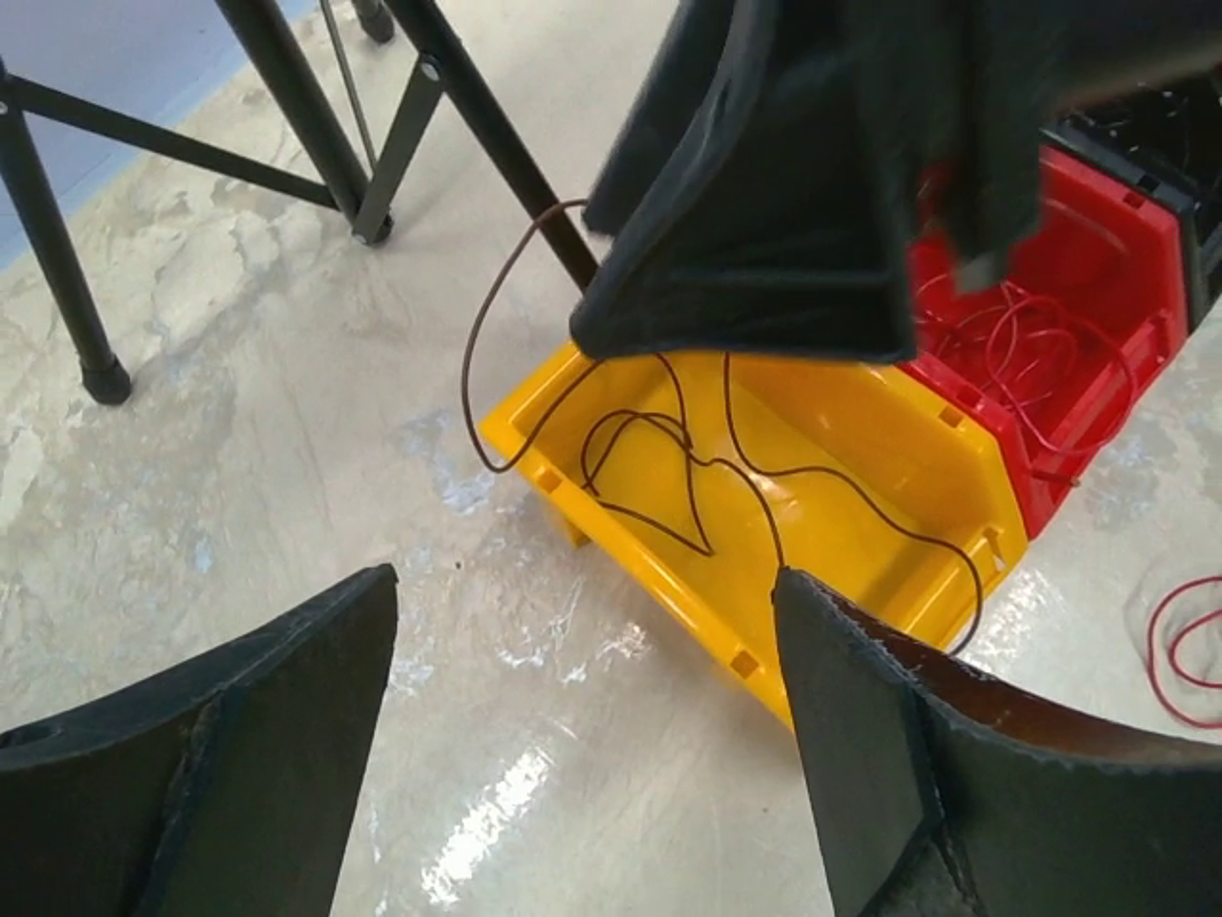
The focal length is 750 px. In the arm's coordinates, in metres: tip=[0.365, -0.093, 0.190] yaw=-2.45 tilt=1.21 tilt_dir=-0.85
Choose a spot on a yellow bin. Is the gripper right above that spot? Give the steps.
Yellow bin: at (867, 421)
Spot straight below the gripper: (633, 675)
Error right in the picture ≈ 0.095 m
Error up in the picture ≈ 0.089 m
Picture right, in the arm's axes = (cos(yaw), sin(yaw)) = (cos(-2.45), sin(-2.45)) = (-0.770, -0.638)
Picture up, in the arm's axes = (-sin(yaw), cos(yaw)) = (0.638, -0.770)
Move = error right × picture right + error up × picture up = 0.095 × (-0.770, -0.638) + 0.089 × (0.638, -0.770) = (-0.016, -0.129) m
Goal = tip + move = (0.365, -0.093) + (-0.016, -0.129) = (0.349, -0.222) m
Distance to move = √((-0.016)² + (-0.129)²) = 0.130 m
Lined up (within 0.02 m)? 0.130 ≥ 0.02, so no
